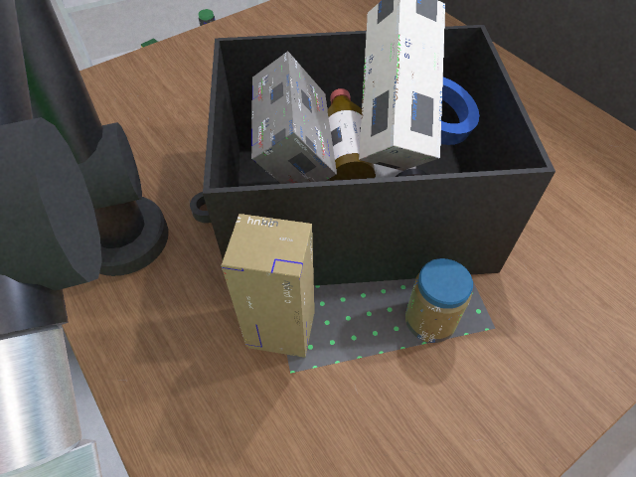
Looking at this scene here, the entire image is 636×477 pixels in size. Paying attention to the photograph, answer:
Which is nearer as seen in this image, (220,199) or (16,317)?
(16,317)

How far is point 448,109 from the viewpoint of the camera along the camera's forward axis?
0.856 metres

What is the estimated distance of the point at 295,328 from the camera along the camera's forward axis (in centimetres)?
59.5

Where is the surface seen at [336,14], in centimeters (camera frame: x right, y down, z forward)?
(4.3, -52.5, 115.7)

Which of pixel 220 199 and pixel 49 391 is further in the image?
pixel 220 199

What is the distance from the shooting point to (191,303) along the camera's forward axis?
2.347ft

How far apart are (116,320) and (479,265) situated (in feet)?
1.729

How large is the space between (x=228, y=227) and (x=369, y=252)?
195 millimetres

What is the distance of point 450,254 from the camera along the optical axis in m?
0.690

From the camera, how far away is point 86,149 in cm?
60.0

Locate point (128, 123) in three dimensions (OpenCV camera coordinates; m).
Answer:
(-0.361, -0.219, 0.941)

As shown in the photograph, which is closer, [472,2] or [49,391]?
[49,391]

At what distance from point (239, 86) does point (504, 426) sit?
617 mm

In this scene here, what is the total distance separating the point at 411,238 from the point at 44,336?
1.524 ft

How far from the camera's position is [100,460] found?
1.445 metres

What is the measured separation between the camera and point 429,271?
611 mm

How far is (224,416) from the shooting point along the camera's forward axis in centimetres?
62.1
